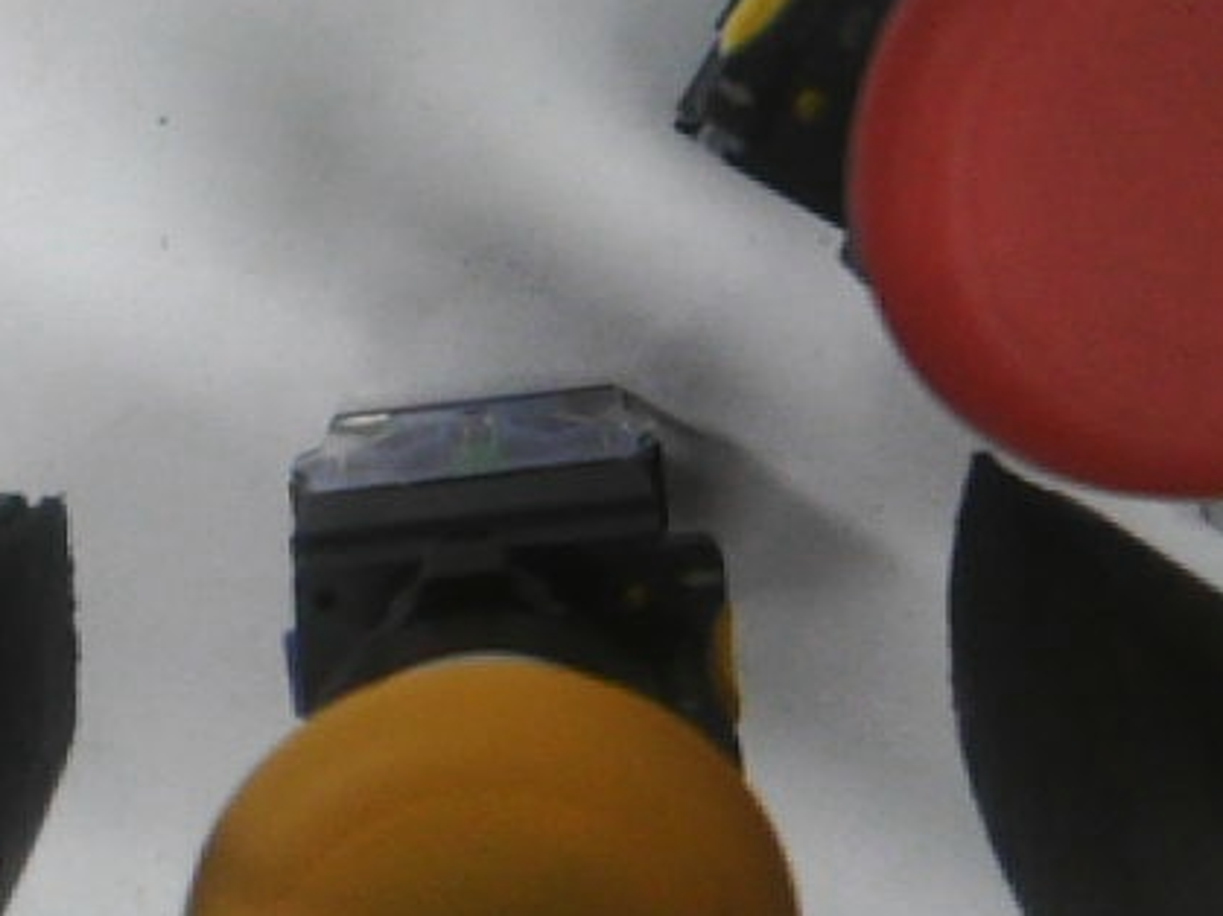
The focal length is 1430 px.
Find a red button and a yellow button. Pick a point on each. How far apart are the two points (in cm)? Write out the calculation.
Red button: pixel (1148, 153), depth ≈ 7.8 cm
Yellow button: pixel (488, 838), depth ≈ 8.5 cm
Offset in the image plane ≈ 5.4 cm
Depth offset = 8.5 - 7.8 = 0.7 cm
Distance = √(offset in the image plane² + depth offset²) = √(5.4² + 0.7²) = 5.4 cm
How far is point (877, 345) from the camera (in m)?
0.158
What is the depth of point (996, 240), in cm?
7.9
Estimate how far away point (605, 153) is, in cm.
15.4
